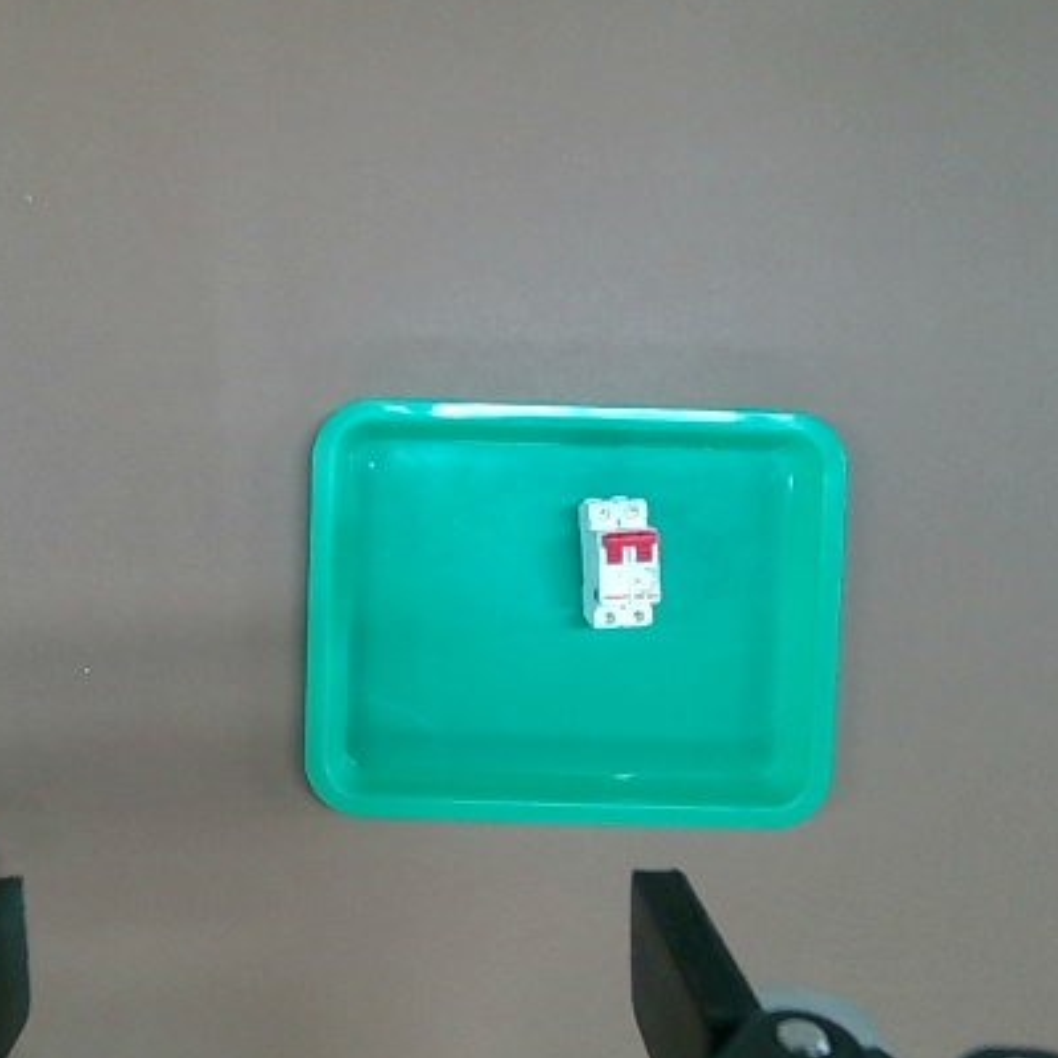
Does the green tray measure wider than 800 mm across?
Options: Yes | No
No

